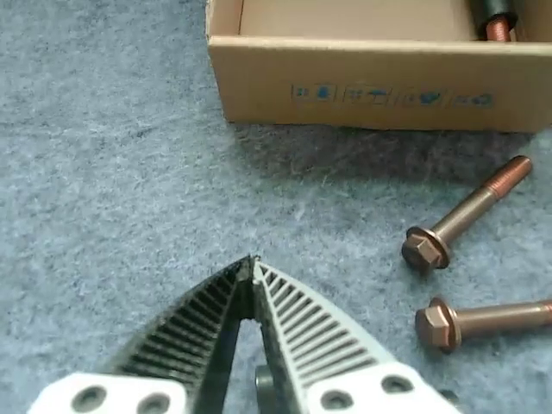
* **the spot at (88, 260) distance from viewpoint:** 7 in
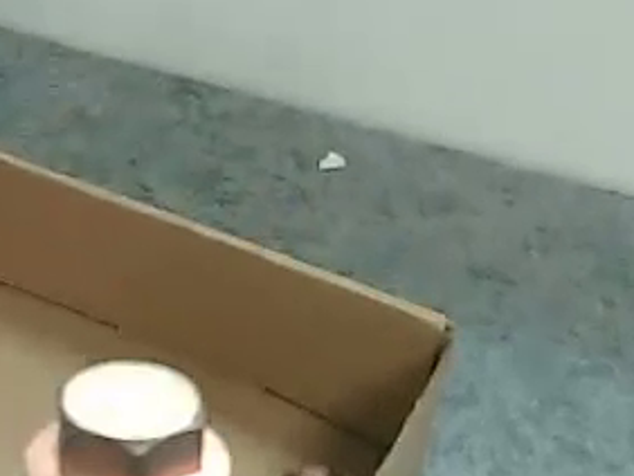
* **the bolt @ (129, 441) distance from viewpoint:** 3 in
